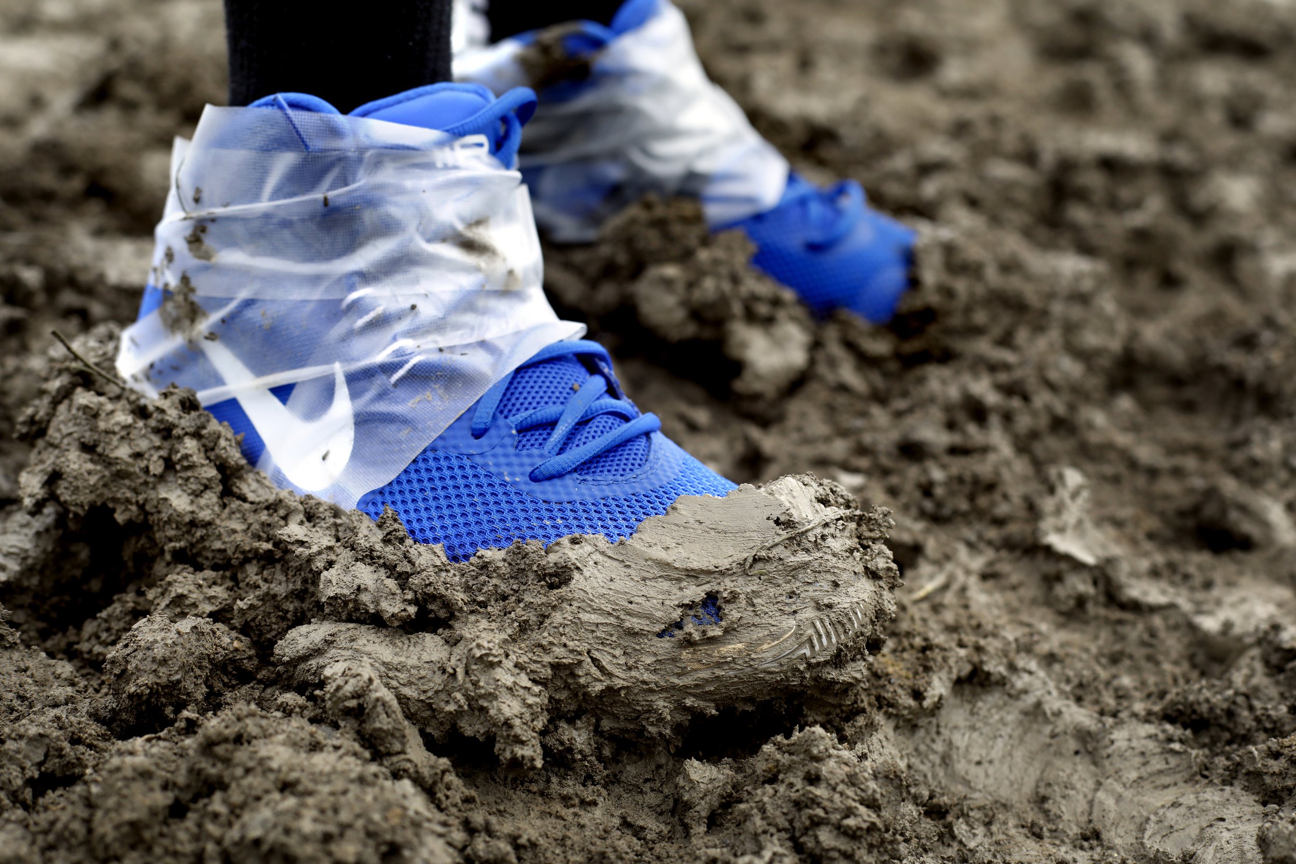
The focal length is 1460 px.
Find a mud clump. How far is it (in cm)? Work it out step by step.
Pixel: (686, 297)
Edges: (548, 248), (807, 356)
Span in the image = sqrt((807 - 548)**2 + (356 - 248)**2) = 281 px
Real span ~ 12.9 cm
Depth = focal length * real span / span in the image = 1460 * 12.9 / 281 = 67.0 cm
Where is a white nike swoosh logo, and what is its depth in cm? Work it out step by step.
Pixel: (289, 430)
Edges: (198, 342), (345, 469)
Span in the image = sqrt((345 - 198)**2 + (469 - 342)**2) = 194 px
Real span ~ 6.6 cm
Depth = focal length * real span / span in the image = 1460 * 6.6 / 194 = 49.7 cm
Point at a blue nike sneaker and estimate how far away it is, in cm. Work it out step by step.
Pixel: (393, 323)
Edges: (180, 146), (636, 525)
Span in the image = sqrt((636 - 180)**2 + (525 - 146)**2) = 593 px
Real span ~ 20.5 cm
Depth = focal length * real span / span in the image = 1460 * 20.5 / 593 = 50.5 cm
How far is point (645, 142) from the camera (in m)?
0.684
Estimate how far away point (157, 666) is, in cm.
44.4
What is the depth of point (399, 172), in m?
0.502
